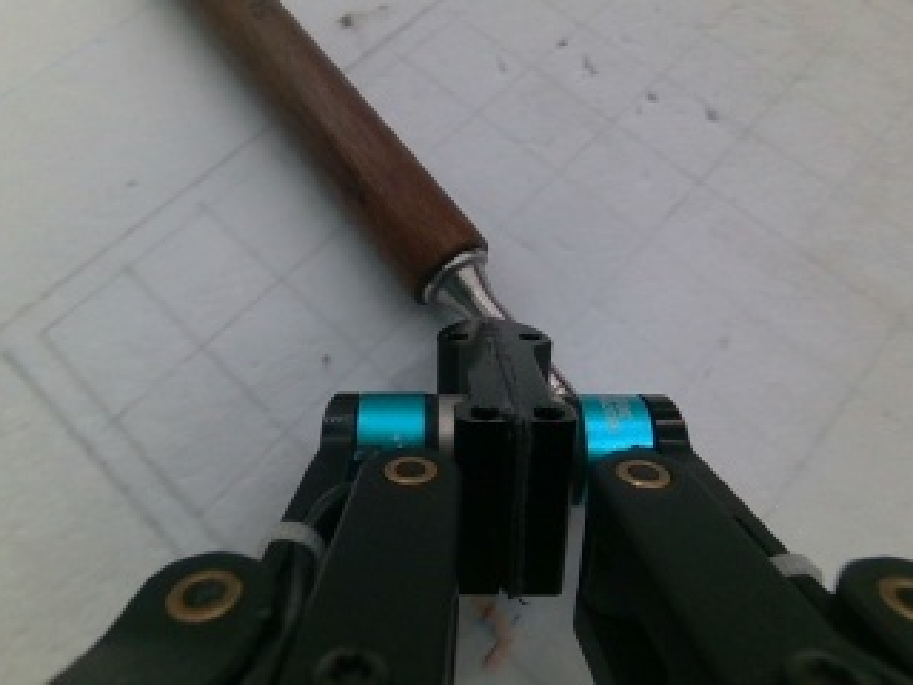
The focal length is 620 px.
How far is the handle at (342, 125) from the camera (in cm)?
12.6
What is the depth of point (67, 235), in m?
0.124
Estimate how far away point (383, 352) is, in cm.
11.6
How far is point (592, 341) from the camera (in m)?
0.118
